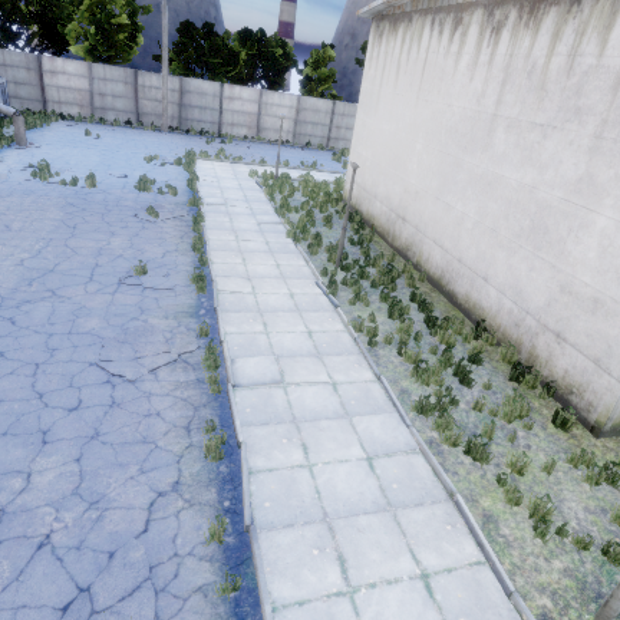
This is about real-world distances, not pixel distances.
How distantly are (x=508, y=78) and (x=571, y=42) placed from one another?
193cm

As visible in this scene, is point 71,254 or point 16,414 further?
point 71,254

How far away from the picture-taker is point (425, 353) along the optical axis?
35.5ft

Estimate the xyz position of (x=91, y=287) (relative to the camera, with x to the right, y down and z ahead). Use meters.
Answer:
(-5.31, -0.57, 11.50)

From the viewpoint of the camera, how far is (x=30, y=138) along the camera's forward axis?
25055mm

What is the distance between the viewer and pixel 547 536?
22.0 ft

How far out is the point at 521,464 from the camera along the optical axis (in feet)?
26.1

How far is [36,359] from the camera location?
8829 mm

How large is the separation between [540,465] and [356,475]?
3.39 m

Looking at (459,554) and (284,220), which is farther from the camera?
(284,220)

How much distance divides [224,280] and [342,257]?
447cm

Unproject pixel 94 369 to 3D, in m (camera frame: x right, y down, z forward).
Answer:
(-3.97, 1.08, 8.78)

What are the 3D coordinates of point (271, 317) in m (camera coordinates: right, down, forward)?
(-0.91, 0.17, 11.36)

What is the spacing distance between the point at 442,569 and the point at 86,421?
18.9 ft

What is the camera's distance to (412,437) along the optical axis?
813 cm

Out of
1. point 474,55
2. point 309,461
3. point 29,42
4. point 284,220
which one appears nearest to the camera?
point 309,461

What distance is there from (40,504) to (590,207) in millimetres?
10492

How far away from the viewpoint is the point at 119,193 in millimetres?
18678

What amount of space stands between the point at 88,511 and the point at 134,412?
1917 millimetres

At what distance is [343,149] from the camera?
114 ft

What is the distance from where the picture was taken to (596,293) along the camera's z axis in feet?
28.7

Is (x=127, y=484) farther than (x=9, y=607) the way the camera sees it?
Yes

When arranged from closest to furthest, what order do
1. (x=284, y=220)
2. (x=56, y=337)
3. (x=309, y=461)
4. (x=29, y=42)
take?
(x=309, y=461), (x=56, y=337), (x=284, y=220), (x=29, y=42)
